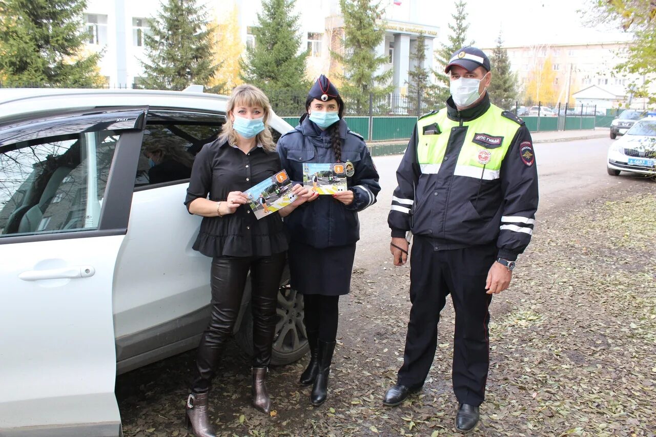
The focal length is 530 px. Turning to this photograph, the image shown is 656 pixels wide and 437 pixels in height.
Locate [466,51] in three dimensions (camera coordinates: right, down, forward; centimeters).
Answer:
(79, -95, 302)

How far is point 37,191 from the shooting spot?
8.25 ft

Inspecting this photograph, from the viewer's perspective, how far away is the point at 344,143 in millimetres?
3215

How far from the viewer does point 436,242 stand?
10.1 feet

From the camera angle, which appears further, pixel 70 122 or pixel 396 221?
pixel 396 221

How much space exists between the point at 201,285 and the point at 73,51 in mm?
18370

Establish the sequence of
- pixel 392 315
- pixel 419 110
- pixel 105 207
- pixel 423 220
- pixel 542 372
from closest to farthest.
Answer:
pixel 105 207 < pixel 423 220 < pixel 542 372 < pixel 392 315 < pixel 419 110

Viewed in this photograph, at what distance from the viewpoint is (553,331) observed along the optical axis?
448cm

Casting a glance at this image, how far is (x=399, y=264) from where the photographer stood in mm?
3328

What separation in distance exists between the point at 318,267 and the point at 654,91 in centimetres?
837

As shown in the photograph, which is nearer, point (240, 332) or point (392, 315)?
point (240, 332)

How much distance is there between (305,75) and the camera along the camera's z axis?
28.6 m

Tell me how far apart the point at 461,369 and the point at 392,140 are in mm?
22163

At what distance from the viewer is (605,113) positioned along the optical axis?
47.7 m

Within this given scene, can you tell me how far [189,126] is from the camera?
3.19 meters

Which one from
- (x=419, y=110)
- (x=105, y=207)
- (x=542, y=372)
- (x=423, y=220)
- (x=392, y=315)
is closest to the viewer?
(x=105, y=207)

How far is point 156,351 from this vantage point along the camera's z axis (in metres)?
2.82

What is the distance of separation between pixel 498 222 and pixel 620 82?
10347mm

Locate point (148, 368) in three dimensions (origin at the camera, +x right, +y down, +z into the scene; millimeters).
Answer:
(-1248, 1046, 3707)

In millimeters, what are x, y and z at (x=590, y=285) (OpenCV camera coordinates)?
(2740, 702, 5562)

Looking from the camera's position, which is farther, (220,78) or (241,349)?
(220,78)

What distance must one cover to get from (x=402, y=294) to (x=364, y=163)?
2.35 m

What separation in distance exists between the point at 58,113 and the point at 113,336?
3.57 ft
